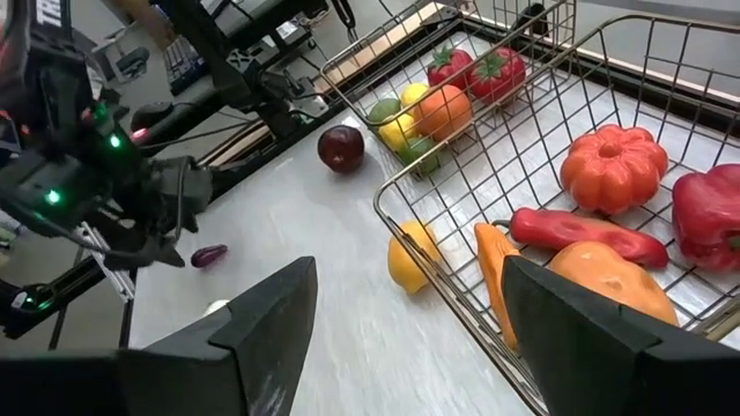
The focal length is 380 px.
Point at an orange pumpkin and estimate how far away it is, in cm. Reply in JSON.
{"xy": [612, 168], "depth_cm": 31.3}
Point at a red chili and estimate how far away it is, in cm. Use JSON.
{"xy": [579, 235], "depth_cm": 32.0}
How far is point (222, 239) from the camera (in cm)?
60.3
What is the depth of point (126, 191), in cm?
42.5
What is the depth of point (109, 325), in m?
0.585
